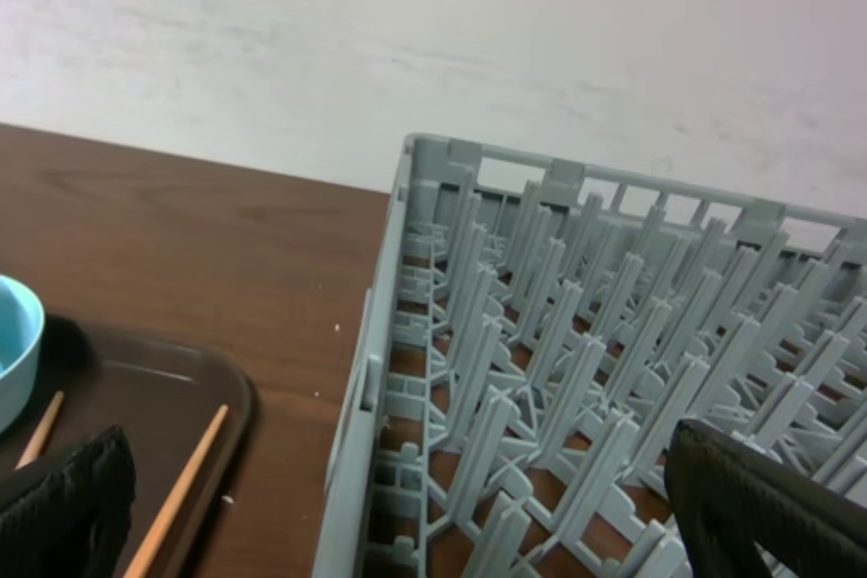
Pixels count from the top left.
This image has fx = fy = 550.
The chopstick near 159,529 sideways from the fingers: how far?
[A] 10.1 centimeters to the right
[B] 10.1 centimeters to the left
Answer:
[B] 10.1 centimeters to the left
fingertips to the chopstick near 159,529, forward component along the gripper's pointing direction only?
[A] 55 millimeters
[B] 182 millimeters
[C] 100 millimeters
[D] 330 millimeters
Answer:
[C] 100 millimeters
